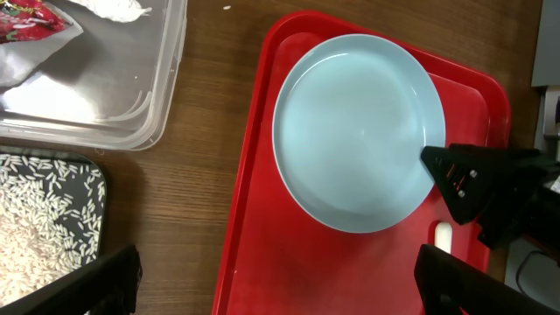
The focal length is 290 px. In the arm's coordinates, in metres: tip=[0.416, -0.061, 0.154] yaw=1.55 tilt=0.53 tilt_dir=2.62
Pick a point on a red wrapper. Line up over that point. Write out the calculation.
Red wrapper: pixel (30, 22)
Where the gripper would land: (228, 197)
Error right in the image: about -0.128 m
Error up in the image: about 0.117 m
Image right, in the arm's axes = (cos(yaw), sin(yaw)) = (cos(1.55), sin(1.55)) = (0.021, 1.000)
Image up, in the arm's axes = (-sin(yaw), cos(yaw)) = (-1.000, 0.021)
Move = error right * image right + error up * image up = -0.128 * (0.021, 1.000) + 0.117 * (-1.000, 0.021) = (-0.120, -0.126) m
Goal = tip + move = (0.416, -0.061) + (-0.120, -0.126) = (0.296, -0.187) m
Distance to move = sqrt((-0.120)^2 + (-0.126)^2) = 0.174 m
Already lined up (within 0.02 m)? 0.174 >= 0.02, so no
